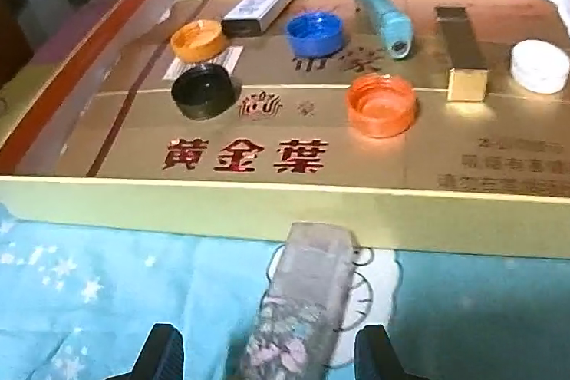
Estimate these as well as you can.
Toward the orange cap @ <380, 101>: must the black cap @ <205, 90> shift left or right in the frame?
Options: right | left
right

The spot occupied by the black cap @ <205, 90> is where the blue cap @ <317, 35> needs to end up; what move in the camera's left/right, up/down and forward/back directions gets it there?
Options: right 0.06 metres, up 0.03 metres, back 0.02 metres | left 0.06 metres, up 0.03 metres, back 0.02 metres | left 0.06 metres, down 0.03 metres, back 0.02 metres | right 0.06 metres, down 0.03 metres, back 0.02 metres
left 0.06 metres, down 0.03 metres, back 0.02 metres

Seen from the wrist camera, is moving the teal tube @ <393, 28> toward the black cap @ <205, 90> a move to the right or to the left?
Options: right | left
left

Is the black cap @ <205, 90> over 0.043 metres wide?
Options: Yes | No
No

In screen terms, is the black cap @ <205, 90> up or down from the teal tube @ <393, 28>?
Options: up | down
down

